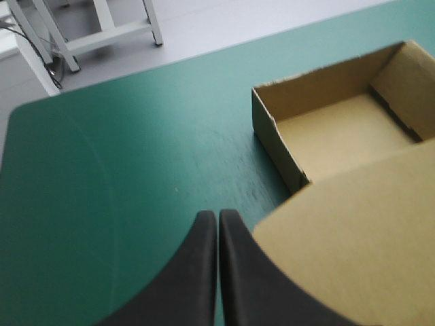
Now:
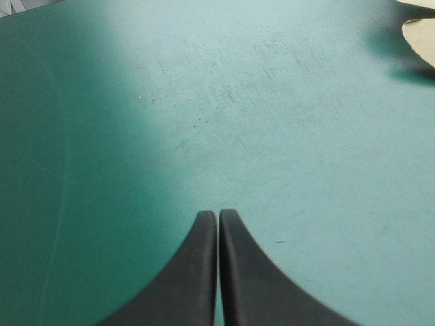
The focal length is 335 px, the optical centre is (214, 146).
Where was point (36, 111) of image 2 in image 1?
[90, 201]
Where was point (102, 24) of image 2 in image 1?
[143, 109]
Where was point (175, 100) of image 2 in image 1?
[207, 198]
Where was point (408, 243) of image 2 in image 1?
out of view
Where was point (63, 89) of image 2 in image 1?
[112, 179]
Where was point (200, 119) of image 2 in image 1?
hidden
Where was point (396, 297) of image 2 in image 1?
out of view
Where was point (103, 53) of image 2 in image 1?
[145, 142]
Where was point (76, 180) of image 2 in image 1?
[126, 276]
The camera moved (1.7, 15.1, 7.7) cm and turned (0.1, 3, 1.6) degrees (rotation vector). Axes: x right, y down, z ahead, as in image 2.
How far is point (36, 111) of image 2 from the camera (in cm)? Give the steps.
Same point in image 1: (90, 201)
Lens distortion: small
With the camera's turn undone = (90, 201) rotated by (-0.1, -3, -1.6) degrees = (71, 207)
Shift in y = 207 − 111 = 96 px
Pixels from centre = 207 − 146 = 61 px
Depth = (focal length × move down − pixels from centre × move ahead) / shift = (335 × 15.1 − 61 × 7.7) / 96 = (5058.5 − 469.7) / 96 = 4588.8 / 96 = 47.8 cm
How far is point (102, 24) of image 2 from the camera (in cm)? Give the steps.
Same point in image 1: (143, 109)
Lens distortion: small
With the camera's turn undone = (143, 109) rotated by (-0.1, -3, -1.6) degrees = (123, 111)
Shift in y = 111 − 24 = 87 px
Pixels from centre = 111 − 146 = -35 px
Depth = (focal length × move down − pixels from centre × move ahead) / shift = (335 × 15.1 − (-35) × 7.7) / 87 = (5058.5 − (-269.5)) / 87 = 5328 / 87 = 61.2 cm
